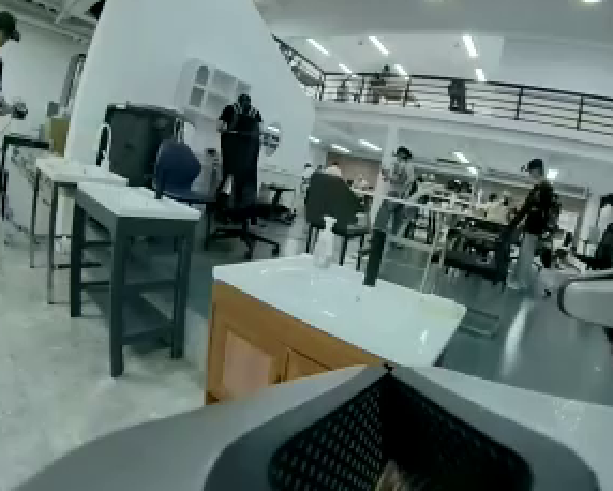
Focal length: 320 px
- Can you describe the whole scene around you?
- I'm in a large, bright indoor space with a railed upper level, where several people are standing or working among tables and chairs. Ahead of me is a white sink top on a wooden cabinet, with a pale pump bottle and a dark faucet on it. To the left are more white-topped stands with dark legs, and part of a grey gripper with a dark mesh surface fills the bottom of the view.
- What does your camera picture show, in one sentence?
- It shows a white sink on a wooden cabinet in a busy, open workspace with people, tables, chairs and a balcony in the background.
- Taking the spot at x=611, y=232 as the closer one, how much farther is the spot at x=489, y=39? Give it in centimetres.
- 170 centimeters
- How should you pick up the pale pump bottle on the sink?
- Grip its body gently, keeping it upright and avoiding the pump.
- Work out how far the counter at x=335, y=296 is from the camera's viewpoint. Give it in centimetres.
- 90 centimeters
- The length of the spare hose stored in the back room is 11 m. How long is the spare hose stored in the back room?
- 11 m
